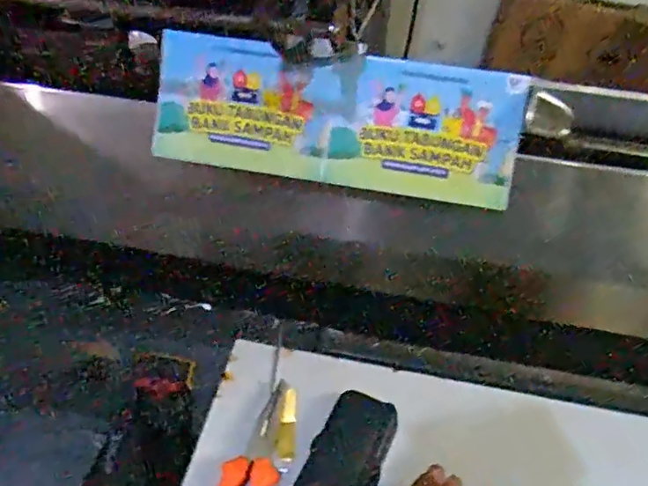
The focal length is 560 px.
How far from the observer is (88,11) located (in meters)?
0.488

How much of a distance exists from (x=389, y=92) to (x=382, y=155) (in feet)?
0.170

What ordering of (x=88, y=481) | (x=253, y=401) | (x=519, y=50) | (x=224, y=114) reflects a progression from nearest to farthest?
(x=253, y=401) → (x=224, y=114) → (x=88, y=481) → (x=519, y=50)

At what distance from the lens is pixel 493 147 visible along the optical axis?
460mm

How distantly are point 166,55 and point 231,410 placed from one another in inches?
12.09

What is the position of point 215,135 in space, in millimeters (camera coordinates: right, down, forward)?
(-97, -96, 495)

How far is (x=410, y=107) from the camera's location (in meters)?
0.465

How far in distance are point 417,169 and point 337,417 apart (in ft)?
0.703

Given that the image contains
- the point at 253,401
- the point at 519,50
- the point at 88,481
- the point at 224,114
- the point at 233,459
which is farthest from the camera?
the point at 519,50

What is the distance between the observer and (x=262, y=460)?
399 millimetres

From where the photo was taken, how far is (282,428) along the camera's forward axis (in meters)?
0.437

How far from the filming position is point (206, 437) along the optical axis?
423mm

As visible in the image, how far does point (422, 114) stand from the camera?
0.465 m

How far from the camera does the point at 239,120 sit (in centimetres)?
48.9

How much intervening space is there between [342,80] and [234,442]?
0.300 metres

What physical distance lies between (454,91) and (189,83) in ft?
0.750

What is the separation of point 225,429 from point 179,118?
0.884 ft

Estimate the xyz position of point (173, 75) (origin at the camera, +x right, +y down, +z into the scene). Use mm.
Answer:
(-132, -148, 489)

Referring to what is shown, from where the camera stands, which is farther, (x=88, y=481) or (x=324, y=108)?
(x=88, y=481)

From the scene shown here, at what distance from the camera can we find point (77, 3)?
1.593 ft

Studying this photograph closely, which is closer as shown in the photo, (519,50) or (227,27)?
(227,27)

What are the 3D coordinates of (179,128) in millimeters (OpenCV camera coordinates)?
(-130, -103, 499)

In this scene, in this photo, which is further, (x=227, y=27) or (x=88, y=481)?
(x=88, y=481)
